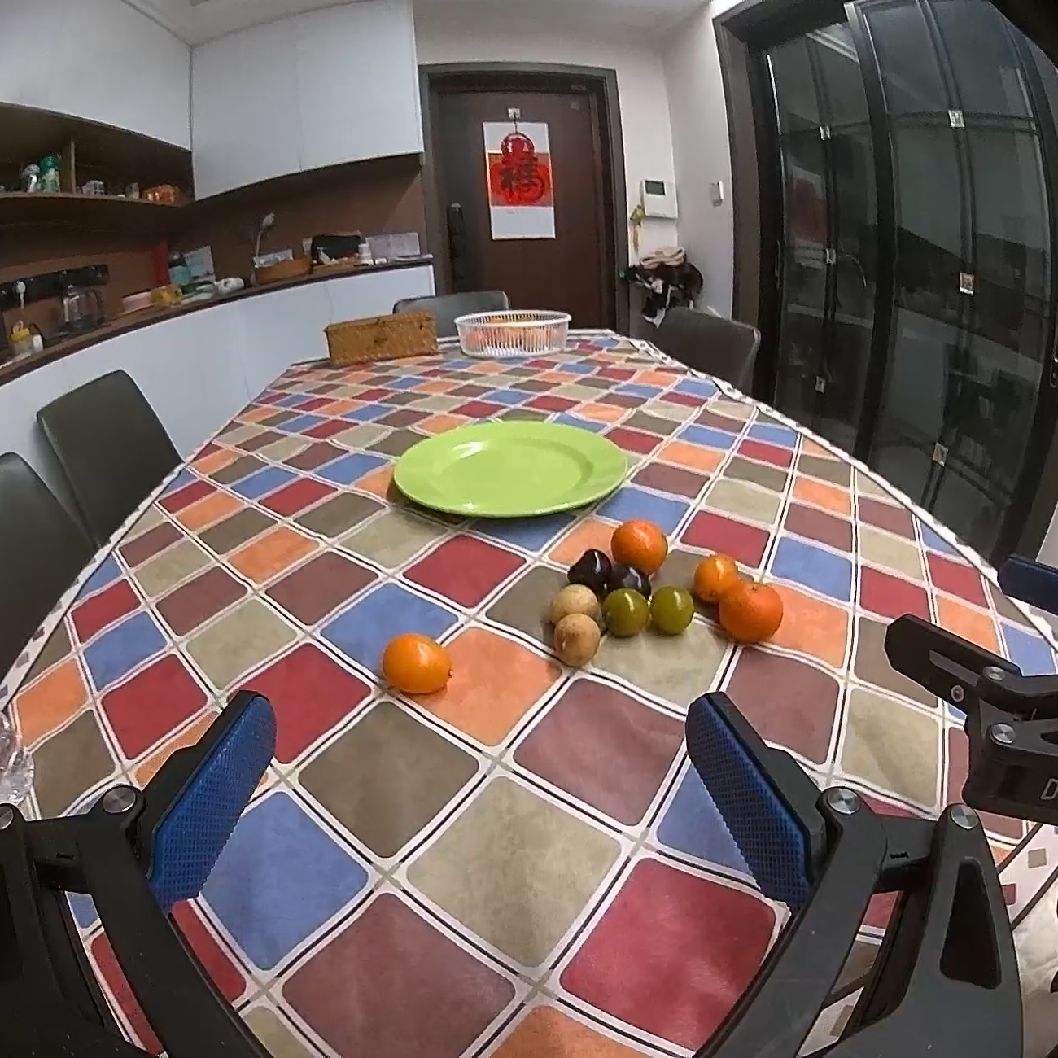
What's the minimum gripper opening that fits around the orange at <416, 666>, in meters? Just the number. 0.037
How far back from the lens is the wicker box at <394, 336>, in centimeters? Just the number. 105.8
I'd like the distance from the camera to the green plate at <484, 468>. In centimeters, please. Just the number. 49.6
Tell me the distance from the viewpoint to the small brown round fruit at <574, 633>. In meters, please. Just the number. 0.264
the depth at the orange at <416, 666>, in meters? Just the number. 0.253
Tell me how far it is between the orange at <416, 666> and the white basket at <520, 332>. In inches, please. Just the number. 35.4
